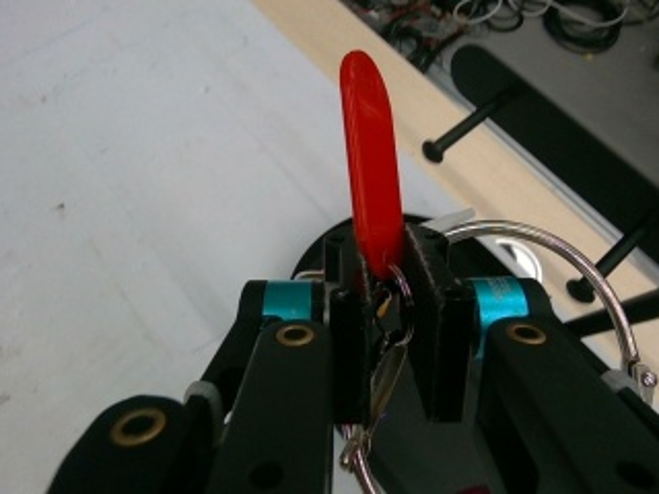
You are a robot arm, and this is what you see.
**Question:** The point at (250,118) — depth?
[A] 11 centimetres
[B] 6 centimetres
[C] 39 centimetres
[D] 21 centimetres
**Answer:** [C] 39 centimetres

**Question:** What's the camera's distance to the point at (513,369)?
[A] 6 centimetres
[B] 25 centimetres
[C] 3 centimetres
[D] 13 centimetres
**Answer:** [A] 6 centimetres

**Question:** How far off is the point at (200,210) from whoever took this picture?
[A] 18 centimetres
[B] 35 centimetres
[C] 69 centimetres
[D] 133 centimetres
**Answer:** [B] 35 centimetres

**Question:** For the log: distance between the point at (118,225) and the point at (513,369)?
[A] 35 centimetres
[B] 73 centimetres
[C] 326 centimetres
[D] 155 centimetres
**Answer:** [A] 35 centimetres

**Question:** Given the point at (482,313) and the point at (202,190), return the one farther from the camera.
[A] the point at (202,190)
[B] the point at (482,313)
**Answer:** [A] the point at (202,190)

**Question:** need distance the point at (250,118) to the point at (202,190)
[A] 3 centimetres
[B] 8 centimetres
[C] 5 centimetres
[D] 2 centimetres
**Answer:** [B] 8 centimetres

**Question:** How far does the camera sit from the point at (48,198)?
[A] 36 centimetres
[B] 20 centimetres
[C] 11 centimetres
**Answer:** [A] 36 centimetres

